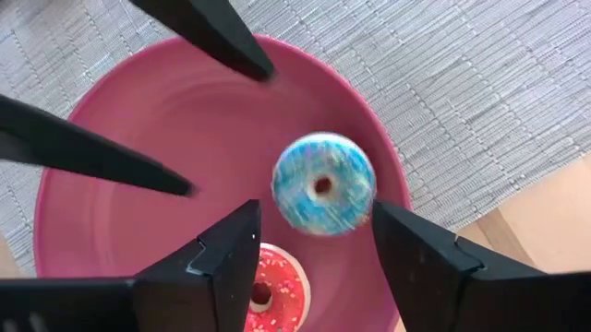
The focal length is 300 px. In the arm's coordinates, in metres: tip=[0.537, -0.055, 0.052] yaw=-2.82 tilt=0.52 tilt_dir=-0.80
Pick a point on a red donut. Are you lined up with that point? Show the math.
Red donut: pixel (268, 288)
Going straight down, the gripper lands at: (332, 214)
Offset right in the image ≈ -0.030 m
Offset up in the image ≈ -0.034 m
Image right, in the arm's axes = (cos(yaw), sin(yaw)) = (cos(-2.82), sin(-2.82)) = (-0.949, -0.316)
Image up, in the arm's axes = (-sin(yaw), cos(yaw)) = (0.316, -0.949)
Move = offset right · image right + offset up · image up = -0.030 · (-0.949, -0.316) + (-0.034) · (0.316, -0.949) = (0.018, 0.042) m
Target = tip + move = (0.537, -0.055) + (0.018, 0.042) = (0.555, -0.013) m
Length of the move = √(0.018² + 0.042²) = 0.046 m
Lined up (within 0.02 m)? 0.046 ≥ 0.02, so no
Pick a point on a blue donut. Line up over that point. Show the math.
Blue donut: pixel (322, 184)
Going straight down, the gripper lands at: (332, 214)
Offset right in the image ≈ -0.005 m
Offset up in the image ≈ 0.013 m
Image right, in the arm's axes = (cos(yaw), sin(yaw)) = (cos(-2.82), sin(-2.82)) = (-0.949, -0.316)
Image up, in the arm's axes = (-sin(yaw), cos(yaw)) = (0.316, -0.949)
Move = offset right · image right + offset up · image up = -0.005 · (-0.949, -0.316) + 0.013 · (0.316, -0.949) = (0.009, -0.011) m
Target = tip + move = (0.537, -0.055) + (0.009, -0.011) = (0.546, -0.066) m
Length of the move = √(0.009² + (-0.011)²) = 0.014 m
Lined up already (within 0.02 m)? 0.014 < 0.02, so yes
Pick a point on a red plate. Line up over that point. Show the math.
Red plate: pixel (138, 110)
Going straight down, the gripper lands at: (332, 214)
Offset right in the image ≈ -0.112 m
Offset up in the image ≈ 0.057 m
Image right, in the arm's axes = (cos(yaw), sin(yaw)) = (cos(-2.82), sin(-2.82)) = (-0.949, -0.316)
Image up, in the arm's axes = (-sin(yaw), cos(yaw)) = (0.316, -0.949)
Move = offset right · image right + offset up · image up = -0.112 · (-0.949, -0.316) + 0.057 · (0.316, -0.949) = (0.124, -0.019) m
Target = tip + move = (0.537, -0.055) + (0.124, -0.019) = (0.661, -0.074) m
Length of the move = √(0.124² + (-0.019)²) = 0.125 m
Lined up already (within 0.02 m)? 0.125 ≥ 0.02, so no
